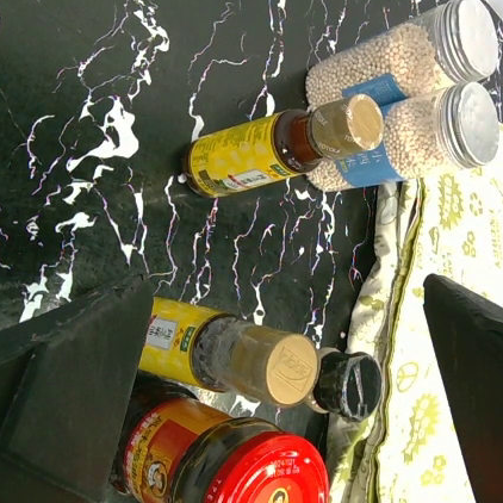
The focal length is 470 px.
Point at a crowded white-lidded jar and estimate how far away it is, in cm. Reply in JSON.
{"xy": [446, 47], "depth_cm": 31.0}
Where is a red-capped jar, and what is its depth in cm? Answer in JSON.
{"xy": [184, 452], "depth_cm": 21.4}
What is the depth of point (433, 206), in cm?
47.4
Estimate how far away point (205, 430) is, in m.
0.220
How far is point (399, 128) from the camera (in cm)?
32.5
